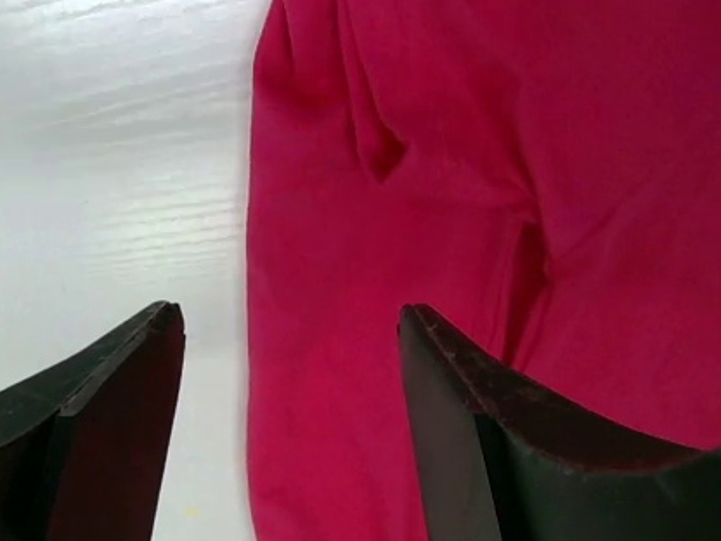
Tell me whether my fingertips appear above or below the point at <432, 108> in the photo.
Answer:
In the photo, the fingertips are below the point at <432, 108>.
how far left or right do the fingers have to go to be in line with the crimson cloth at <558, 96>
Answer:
Looks like 0.077 m right.
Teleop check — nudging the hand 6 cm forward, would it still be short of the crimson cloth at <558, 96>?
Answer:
Yes
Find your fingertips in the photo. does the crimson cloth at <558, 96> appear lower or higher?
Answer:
In the photo, the crimson cloth at <558, 96> appears higher than the fingertips.
